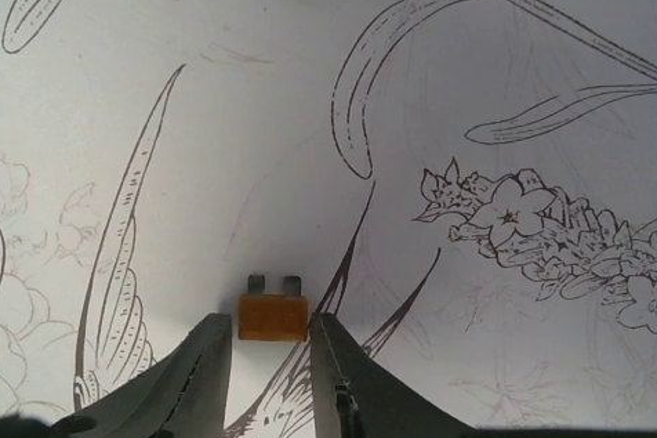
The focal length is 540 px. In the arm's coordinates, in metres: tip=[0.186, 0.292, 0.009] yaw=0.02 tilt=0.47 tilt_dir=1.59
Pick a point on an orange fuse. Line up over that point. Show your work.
Orange fuse: at (276, 318)
Where the gripper would land: (255, 325)
Error right in the picture: about 0.006 m
Error up in the picture: about 0.003 m
Picture right, in the arm's axes = (cos(yaw), sin(yaw)) = (cos(0.02), sin(0.02)) = (1.000, 0.020)
Picture up, in the arm's axes = (-sin(yaw), cos(yaw)) = (-0.020, 1.000)
Move = error right * picture right + error up * picture up = 0.006 * (1.000, 0.020) + 0.003 * (-0.020, 1.000) = (0.006, 0.003) m
Goal = tip + move = (0.186, 0.292) + (0.006, 0.003) = (0.192, 0.295) m
Distance to move = sqrt(0.006^2 + 0.003^2) = 0.007 m
Lined up to begin with (within 0.02 m)? 0.007 < 0.02, so yes
